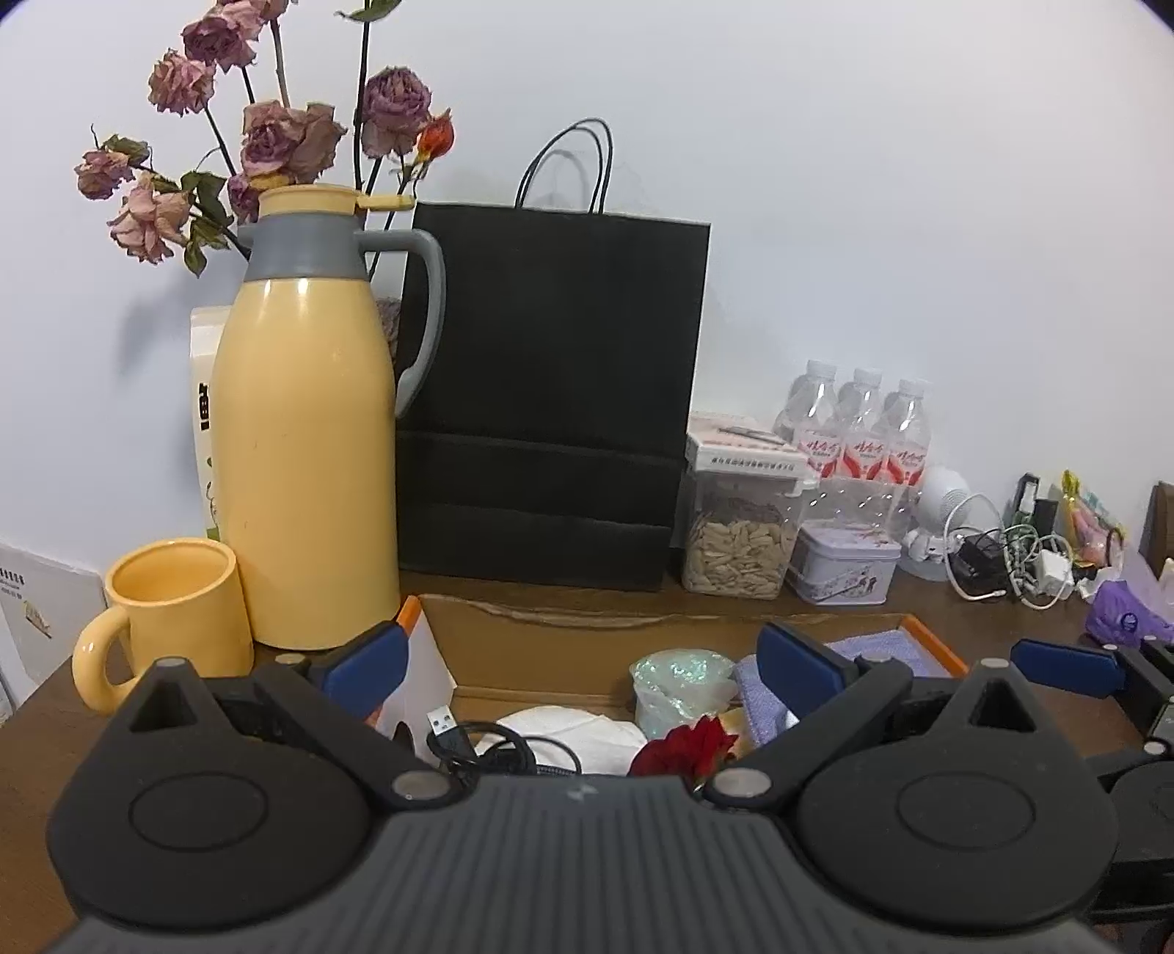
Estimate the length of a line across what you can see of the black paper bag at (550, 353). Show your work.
True size ≈ 32.8 cm
Opposite edges: (532, 583), (562, 210)
Apparent size = √((562 − 532)² + (583 − 210)²) = 374 px
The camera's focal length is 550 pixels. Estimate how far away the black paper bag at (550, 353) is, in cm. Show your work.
Depth = focal length × true size ÷ apparent size = 550 × 32.8 ÷ 374 = 48.2 cm
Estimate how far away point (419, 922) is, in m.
0.037
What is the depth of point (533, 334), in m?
0.442
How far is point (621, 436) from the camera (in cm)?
46.1
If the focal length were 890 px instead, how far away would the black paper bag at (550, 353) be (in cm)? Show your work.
Depth = focal length × true size ÷ apparent size = 890 × 32.8 ÷ 374 = 78.1 cm
